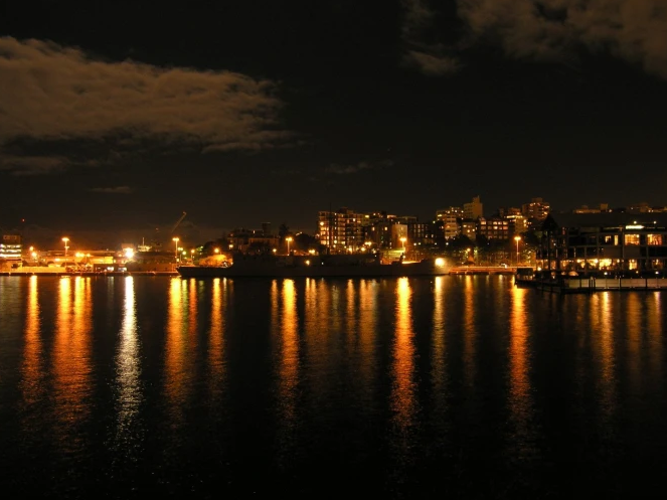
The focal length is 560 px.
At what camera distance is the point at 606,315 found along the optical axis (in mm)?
40526

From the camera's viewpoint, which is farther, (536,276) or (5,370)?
(536,276)

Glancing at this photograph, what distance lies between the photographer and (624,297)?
5653 centimetres

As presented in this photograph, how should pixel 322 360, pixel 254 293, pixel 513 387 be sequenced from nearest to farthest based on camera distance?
pixel 513 387 < pixel 322 360 < pixel 254 293

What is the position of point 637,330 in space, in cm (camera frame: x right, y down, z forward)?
(1741, 461, 3237)

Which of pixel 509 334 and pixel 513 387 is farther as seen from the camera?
pixel 509 334

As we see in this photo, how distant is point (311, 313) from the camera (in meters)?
42.0

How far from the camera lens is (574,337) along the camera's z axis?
29931mm

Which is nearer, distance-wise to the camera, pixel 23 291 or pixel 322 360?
pixel 322 360

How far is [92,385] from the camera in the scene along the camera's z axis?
63.0ft

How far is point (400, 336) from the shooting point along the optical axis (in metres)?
30.1

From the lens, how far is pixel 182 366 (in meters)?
22.3

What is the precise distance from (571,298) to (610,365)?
3637 centimetres

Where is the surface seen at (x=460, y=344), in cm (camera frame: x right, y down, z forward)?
(620, 463, 2765)

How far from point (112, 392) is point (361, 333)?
1548cm

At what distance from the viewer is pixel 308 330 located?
1285 inches

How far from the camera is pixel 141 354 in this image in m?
25.0

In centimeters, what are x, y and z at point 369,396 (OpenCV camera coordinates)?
(113, 458, 1762)

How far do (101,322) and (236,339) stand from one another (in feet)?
42.2

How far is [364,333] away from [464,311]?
15.4 meters

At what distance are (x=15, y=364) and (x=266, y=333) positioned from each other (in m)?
12.5

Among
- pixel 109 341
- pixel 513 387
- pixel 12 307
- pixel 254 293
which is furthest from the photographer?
pixel 254 293

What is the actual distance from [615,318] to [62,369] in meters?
34.1
